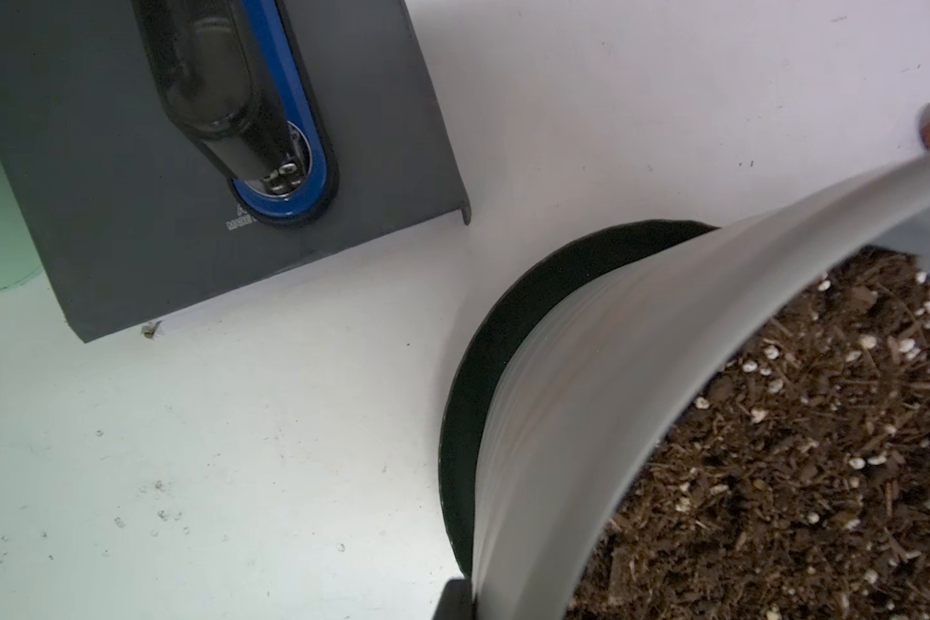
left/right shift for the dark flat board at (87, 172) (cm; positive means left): +16.3
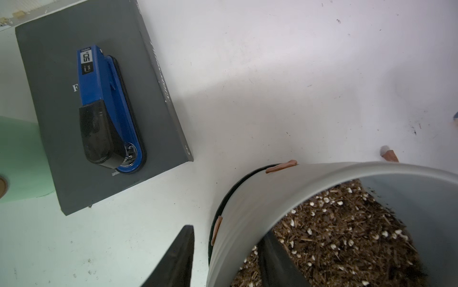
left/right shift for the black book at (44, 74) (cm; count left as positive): +25.6
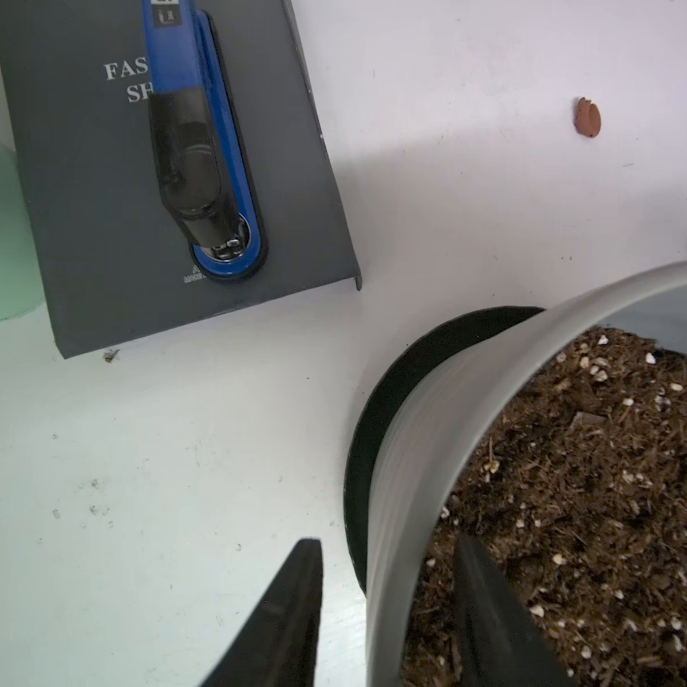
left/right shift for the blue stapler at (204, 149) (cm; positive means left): +8.3
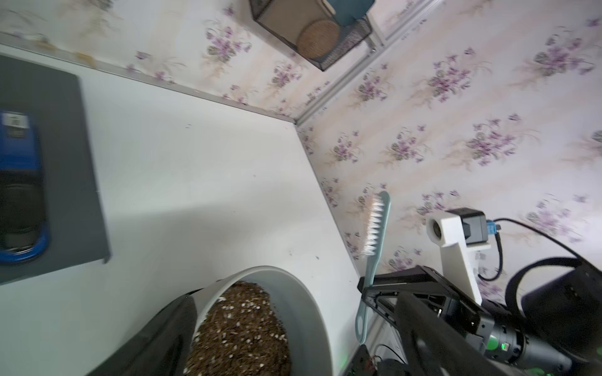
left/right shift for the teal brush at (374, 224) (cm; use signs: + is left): -8.6
